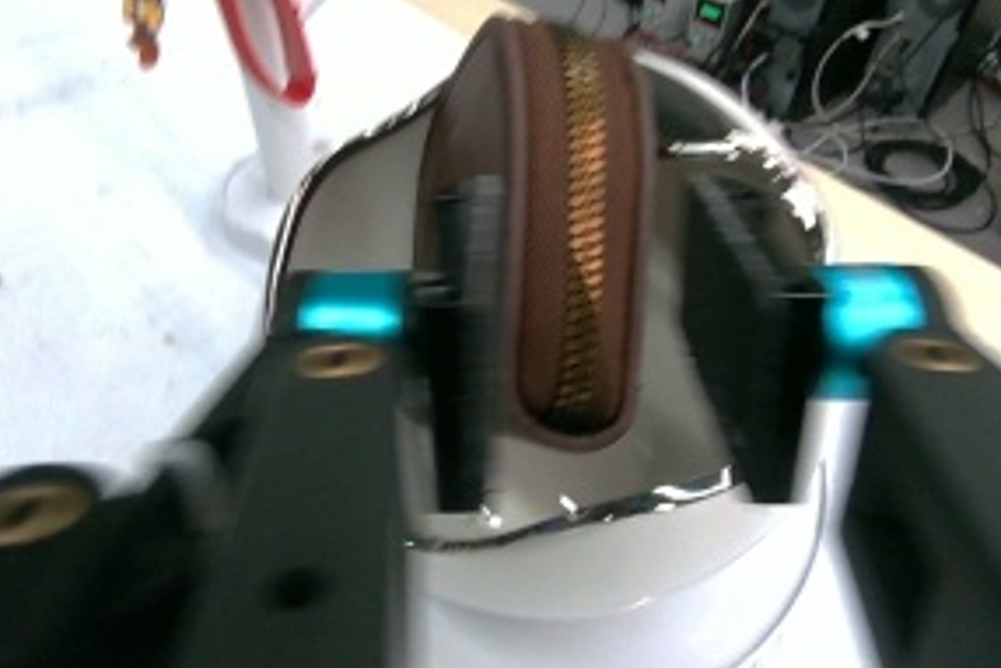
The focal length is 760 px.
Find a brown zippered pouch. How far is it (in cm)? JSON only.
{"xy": [544, 117], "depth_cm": 10.2}
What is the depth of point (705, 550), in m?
0.144
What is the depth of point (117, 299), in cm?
27.0
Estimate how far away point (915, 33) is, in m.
1.415
